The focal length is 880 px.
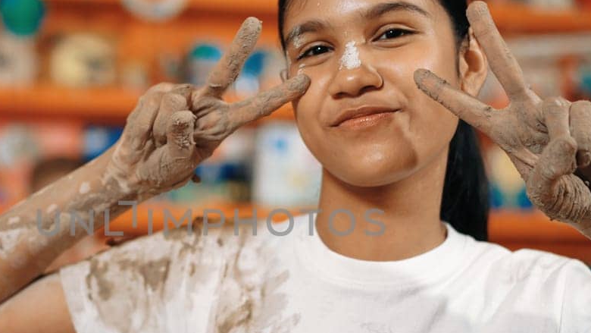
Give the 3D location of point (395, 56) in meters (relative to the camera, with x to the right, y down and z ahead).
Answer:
(0.10, -0.11, 0.88)

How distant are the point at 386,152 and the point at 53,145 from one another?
8.43 ft

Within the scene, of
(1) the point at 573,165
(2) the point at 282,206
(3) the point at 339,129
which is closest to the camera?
(1) the point at 573,165

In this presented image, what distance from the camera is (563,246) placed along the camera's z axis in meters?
3.70

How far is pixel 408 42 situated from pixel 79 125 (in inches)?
101

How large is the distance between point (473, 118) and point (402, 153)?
0.09 m

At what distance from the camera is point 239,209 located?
312 centimetres

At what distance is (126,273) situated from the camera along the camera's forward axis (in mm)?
950

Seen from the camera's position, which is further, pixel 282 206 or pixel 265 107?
pixel 282 206

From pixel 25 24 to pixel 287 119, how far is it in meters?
1.01

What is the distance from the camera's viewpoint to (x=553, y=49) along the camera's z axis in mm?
3619

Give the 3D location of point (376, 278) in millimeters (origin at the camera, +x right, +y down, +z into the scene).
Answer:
(81, 113, 896)

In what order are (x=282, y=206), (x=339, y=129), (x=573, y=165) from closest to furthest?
(x=573, y=165) < (x=339, y=129) < (x=282, y=206)

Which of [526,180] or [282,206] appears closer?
[526,180]

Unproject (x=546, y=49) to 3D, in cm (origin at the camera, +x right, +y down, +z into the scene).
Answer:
(98, -45, 362)

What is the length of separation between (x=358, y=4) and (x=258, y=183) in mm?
2351

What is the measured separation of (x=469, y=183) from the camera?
1.03m

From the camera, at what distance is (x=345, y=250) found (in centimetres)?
94

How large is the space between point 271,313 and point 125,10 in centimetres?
261

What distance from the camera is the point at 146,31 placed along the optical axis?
3365 mm

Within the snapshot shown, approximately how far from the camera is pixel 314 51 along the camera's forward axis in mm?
926

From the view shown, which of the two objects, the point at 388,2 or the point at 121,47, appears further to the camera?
the point at 121,47

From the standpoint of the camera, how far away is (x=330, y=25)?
89 cm
